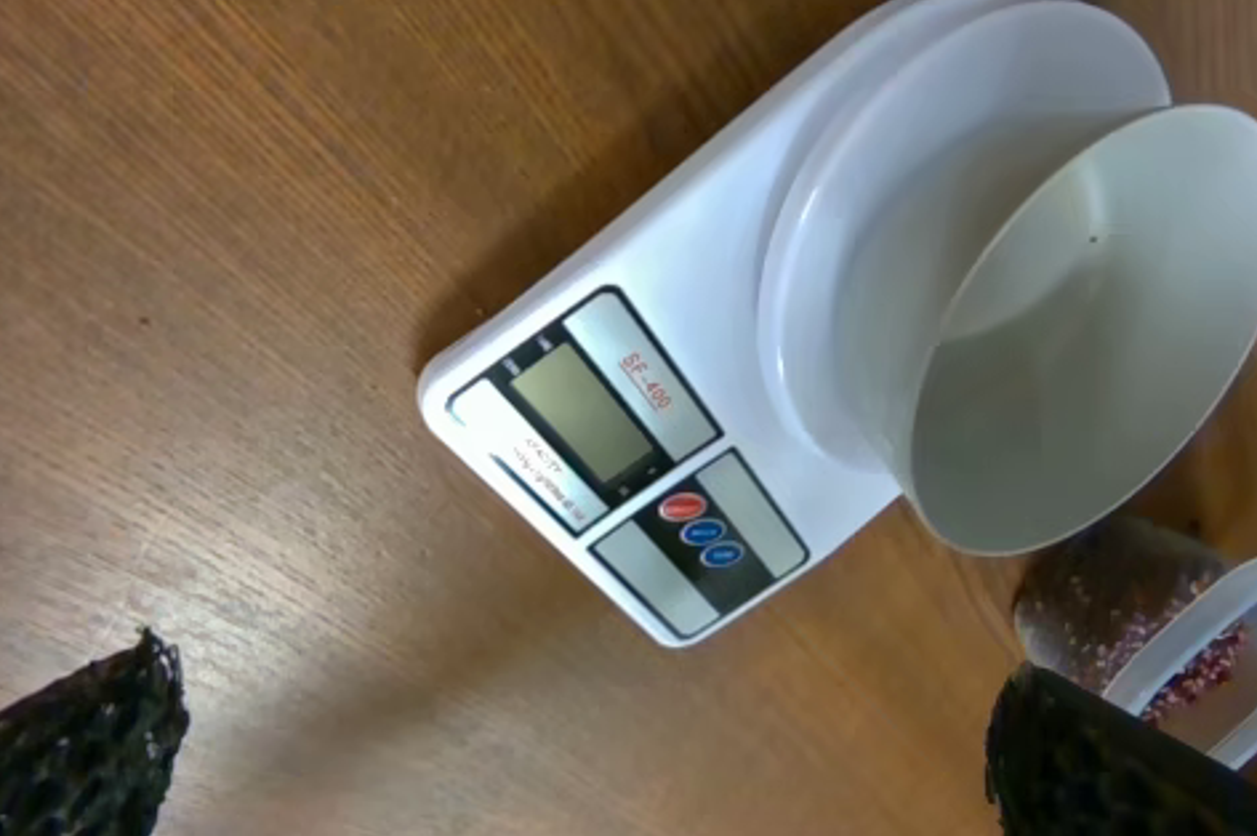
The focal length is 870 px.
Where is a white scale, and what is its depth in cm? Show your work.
Position in the image: (637, 403)
Endpoints: (538, 532), (1145, 46)
Apparent size = √((1145 − 538)² + (532 − 46)²) = 778 px
Physical size ≈ 21.7 cm
Depth = focal length × physical size / apparent size = 870 × 21.7 / 778 = 24.3 cm
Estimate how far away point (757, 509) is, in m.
0.285
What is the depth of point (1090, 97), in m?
0.232
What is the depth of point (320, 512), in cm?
24.5
